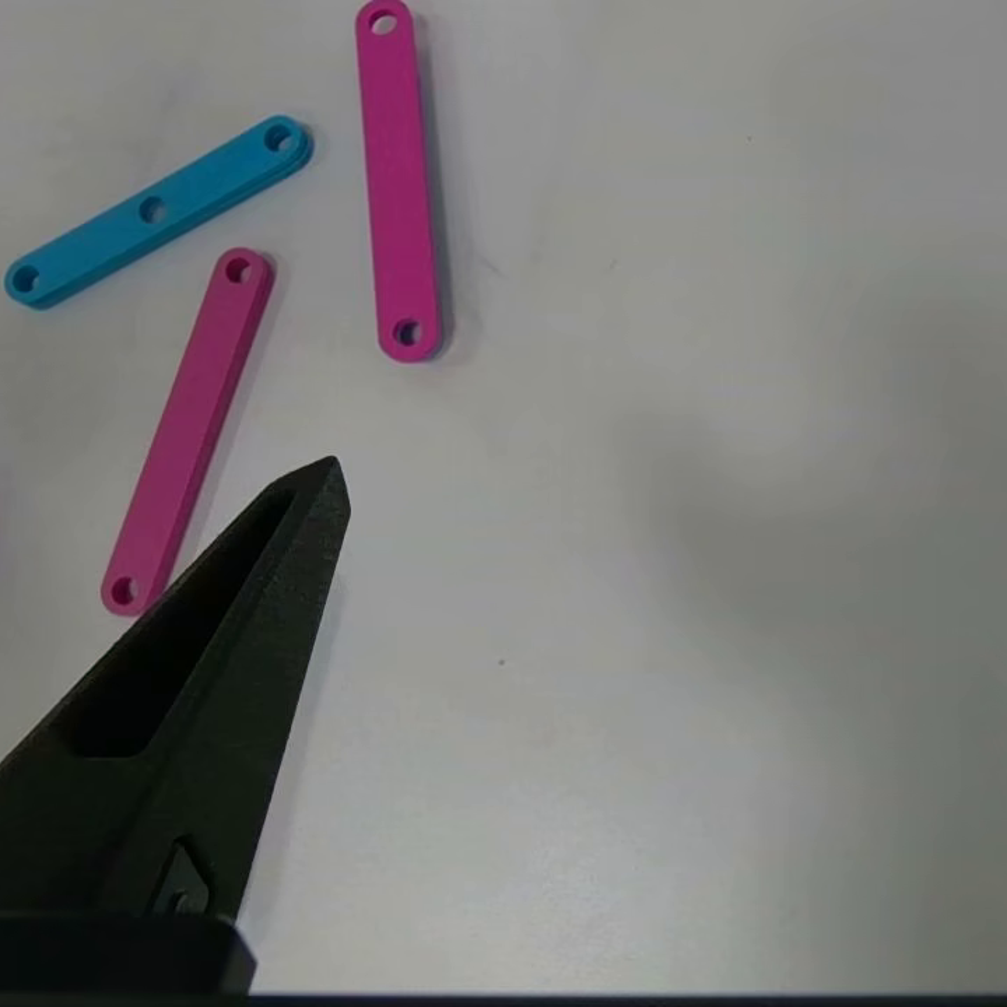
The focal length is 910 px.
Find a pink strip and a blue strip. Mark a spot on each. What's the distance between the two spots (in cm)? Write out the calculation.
Pink strip: at (169, 480), depth ≈ 29.7 cm
Blue strip: at (263, 155), depth ≈ 31.0 cm
Gap in the image plane ≈ 11.4 cm
Depth gap = 31.0 - 29.7 = 1.3 cm
Distance = sqrt(gap in the image plane^2 + depth gap^2) = sqrt(11.4^2 + 1.3^2) = 11.5 cm
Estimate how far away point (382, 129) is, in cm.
30.2
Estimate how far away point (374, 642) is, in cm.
28.8
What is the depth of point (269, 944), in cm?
27.5
